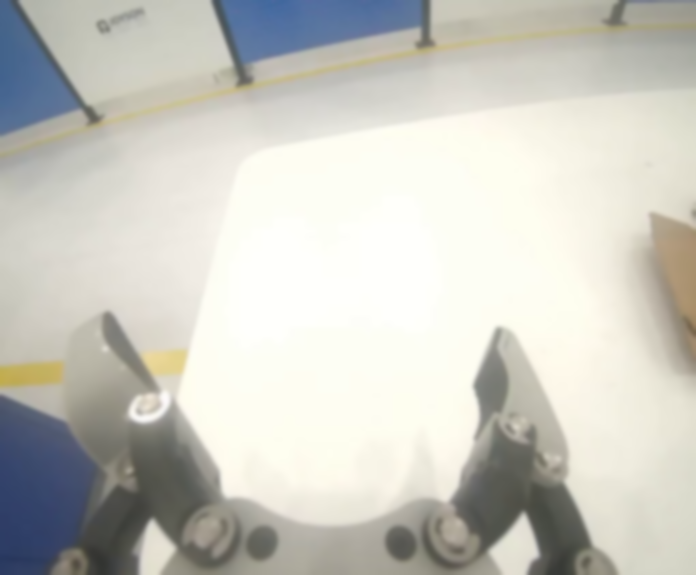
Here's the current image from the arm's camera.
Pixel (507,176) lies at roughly 0.414m from the camera.
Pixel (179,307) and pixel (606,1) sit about 3.579m from each other.
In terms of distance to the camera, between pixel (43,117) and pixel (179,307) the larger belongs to pixel (43,117).
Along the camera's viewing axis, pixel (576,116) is 0.476m out.
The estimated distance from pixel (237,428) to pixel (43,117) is 4.388m.
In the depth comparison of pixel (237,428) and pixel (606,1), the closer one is pixel (237,428).
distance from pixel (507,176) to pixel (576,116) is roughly 0.178m
